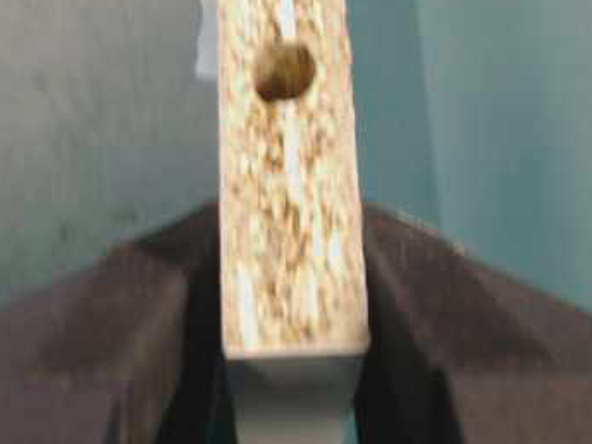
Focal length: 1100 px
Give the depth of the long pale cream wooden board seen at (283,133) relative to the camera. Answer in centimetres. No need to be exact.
13cm
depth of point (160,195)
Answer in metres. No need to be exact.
0.19m
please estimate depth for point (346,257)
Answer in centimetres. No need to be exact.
12cm
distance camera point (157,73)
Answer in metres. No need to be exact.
0.20m
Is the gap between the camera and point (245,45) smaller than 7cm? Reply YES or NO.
NO
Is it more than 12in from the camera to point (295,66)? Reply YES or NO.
NO
